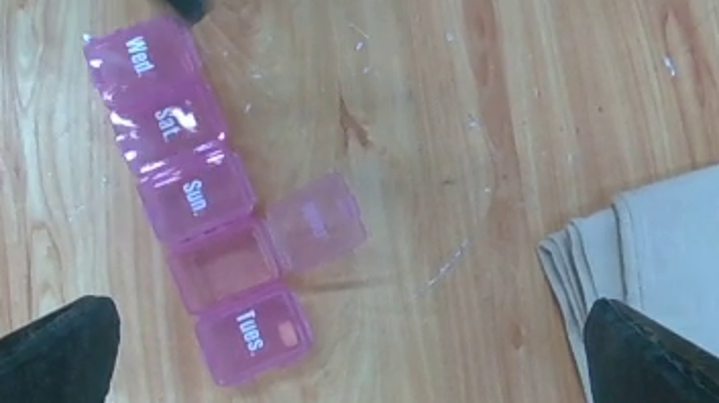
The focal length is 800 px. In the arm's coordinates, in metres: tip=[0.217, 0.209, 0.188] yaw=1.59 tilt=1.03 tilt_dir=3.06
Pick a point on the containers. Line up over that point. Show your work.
Containers: pixel (190, 171)
Where the gripper would land: (295, 329)
Offset right in the picture ≈ -0.042 m
Offset up in the picture ≈ 0.059 m
Picture right, in the arm's axes = (cos(yaw), sin(yaw)) = (cos(1.59), sin(1.59)) = (-0.019, 1.000)
Picture up, in the arm's axes = (-sin(yaw), cos(yaw)) = (-1.000, -0.019)
Move = offset right × picture right + offset up × picture up = -0.042 × (-0.019, 1.000) + 0.059 × (-1.000, -0.019) = (-0.058, -0.043) m
Target = tip + move = (0.217, 0.209) + (-0.058, -0.043) = (0.159, 0.166) m
Distance to move = √((-0.058)² + (-0.043)²) = 0.072 m
Already lined up (within 0.02 m)? 0.072 ≥ 0.02, so no
